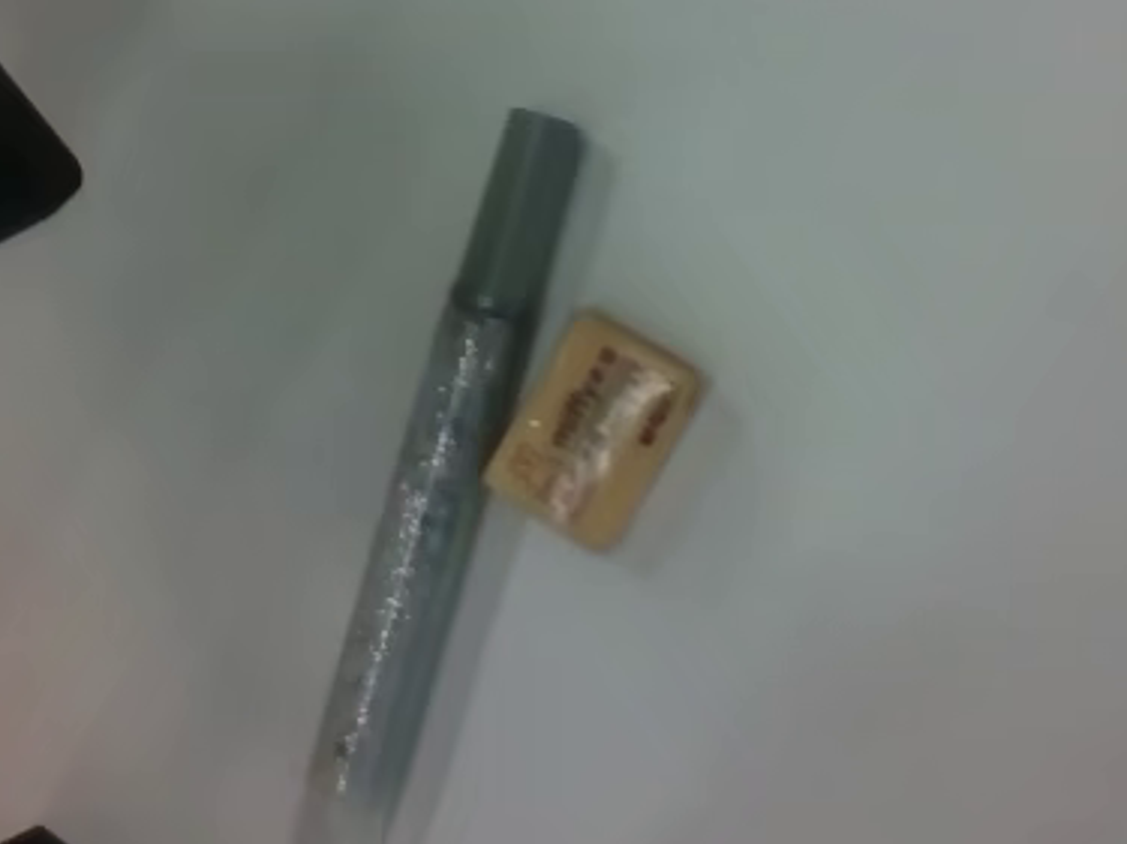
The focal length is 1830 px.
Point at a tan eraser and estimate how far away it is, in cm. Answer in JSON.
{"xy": [584, 449], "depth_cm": 28.4}
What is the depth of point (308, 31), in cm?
31.9
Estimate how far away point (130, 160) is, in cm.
33.0
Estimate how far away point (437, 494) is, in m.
0.292
